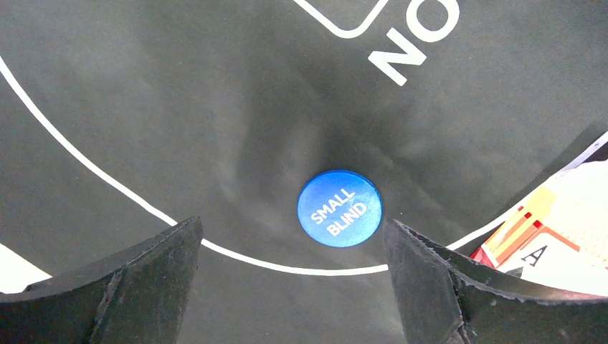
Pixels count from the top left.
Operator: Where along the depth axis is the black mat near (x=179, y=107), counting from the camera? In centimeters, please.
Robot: 17.1 cm
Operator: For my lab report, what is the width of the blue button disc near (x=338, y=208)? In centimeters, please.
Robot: 4.9 cm
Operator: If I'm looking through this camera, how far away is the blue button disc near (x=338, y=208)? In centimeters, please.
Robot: 17.7 cm
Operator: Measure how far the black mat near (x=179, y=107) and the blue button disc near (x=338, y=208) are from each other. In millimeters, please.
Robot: 106 mm
